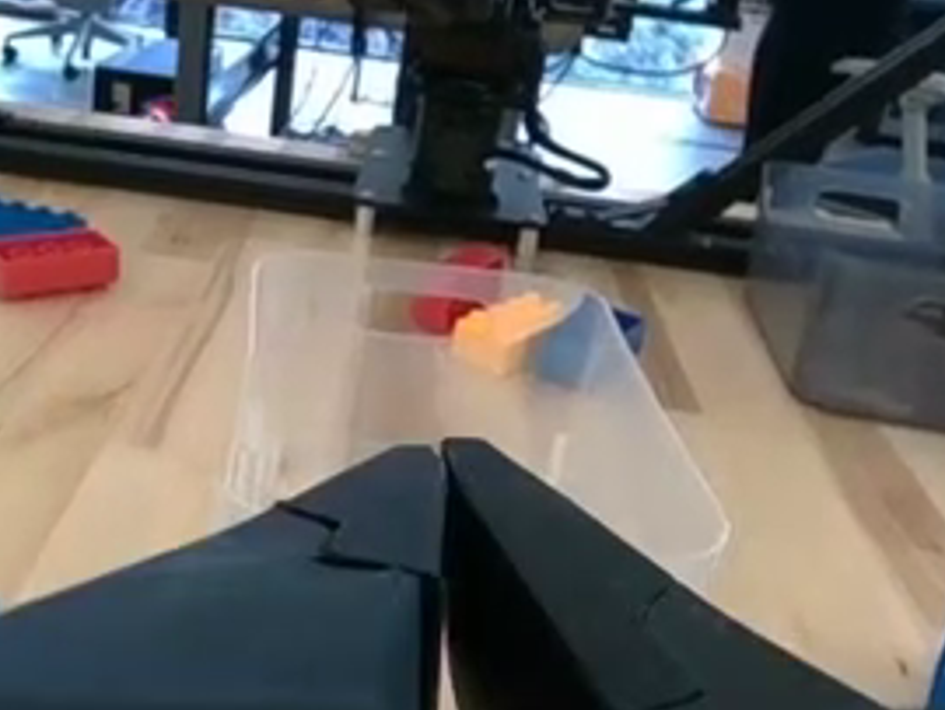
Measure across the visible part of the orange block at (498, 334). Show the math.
True size ≈ 4.9 cm
Edge pixels: (473, 364), (532, 295)
Apparent size = sqrt((532 - 473)^2 + (364 - 295)^2) = 91 px
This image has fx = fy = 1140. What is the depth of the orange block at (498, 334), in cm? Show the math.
Distance = focal length * true size / apparent size = 1140 * 4.9 / 91 = 61.4 cm
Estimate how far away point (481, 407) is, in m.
0.535
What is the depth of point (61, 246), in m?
0.600
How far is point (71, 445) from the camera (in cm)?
45.8
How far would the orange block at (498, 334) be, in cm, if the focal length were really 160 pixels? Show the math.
Distance = focal length * true size / apparent size = 160 * 4.9 / 91 = 8.6 cm
